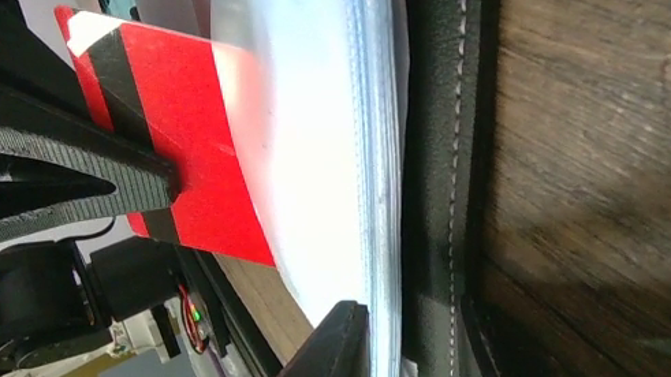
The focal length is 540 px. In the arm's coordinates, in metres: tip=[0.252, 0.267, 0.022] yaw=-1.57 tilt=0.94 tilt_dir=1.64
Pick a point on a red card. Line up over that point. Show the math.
Red card: at (187, 140)
Going straight down, the gripper lands at: (438, 316)
Error right in the picture ≈ -0.082 m
Error up in the picture ≈ 0.008 m
Picture right, in the arm's axes = (cos(yaw), sin(yaw)) = (cos(-1.57), sin(-1.57)) = (0.001, -1.000)
Picture up, in the arm's axes = (-sin(yaw), cos(yaw)) = (1.000, 0.001)
Move = error right × picture right + error up × picture up = -0.082 × (0.001, -1.000) + 0.008 × (1.000, 0.001) = (0.008, 0.082) m
Target = tip + move = (0.252, 0.267) + (0.008, 0.082) = (0.260, 0.349) m
Distance to move = √(0.008² + 0.082²) = 0.082 m
Lined up before the move (within 0.02 m)? 0.082 ≥ 0.02, so no
